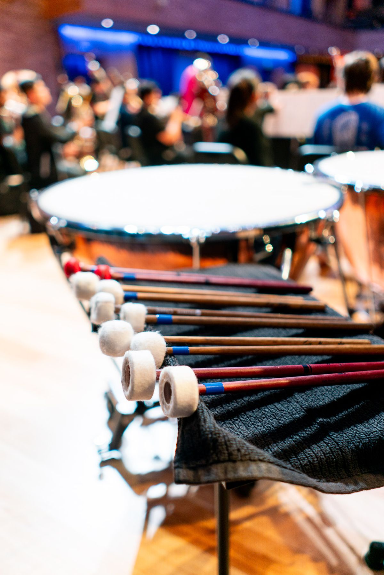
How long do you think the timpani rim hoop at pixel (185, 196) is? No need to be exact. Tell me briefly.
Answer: That's around 0.8 m.
